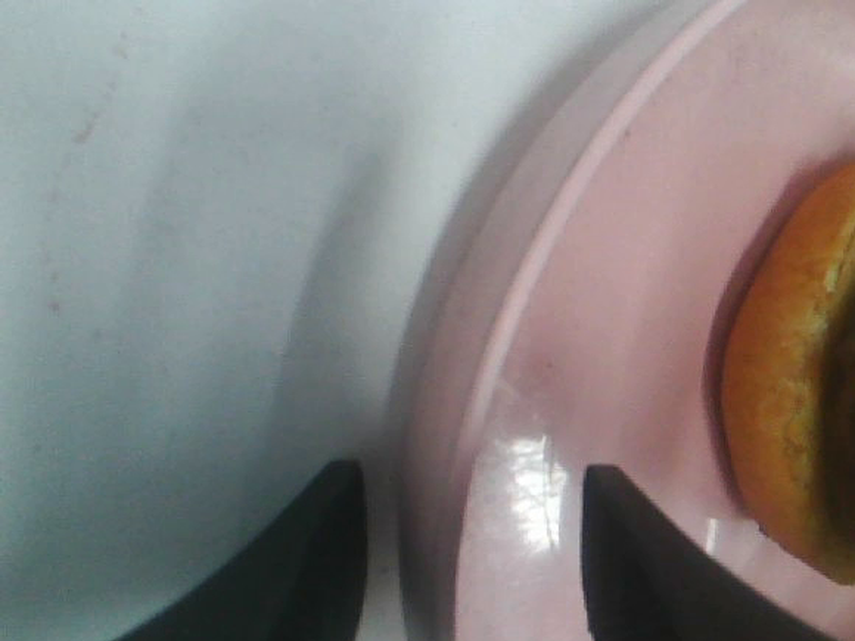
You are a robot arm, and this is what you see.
the burger at pixel 826,397 lateral displacement relative to the gripper	right: 72 mm
alignment offset from the tool axis to the round pink plate at pixel 621,282	right: 31 mm; up: 27 mm
gripper advance to level with the burger at pixel 826,397	33 mm
end effector to the round pink plate at pixel 621,282 axial	42 mm
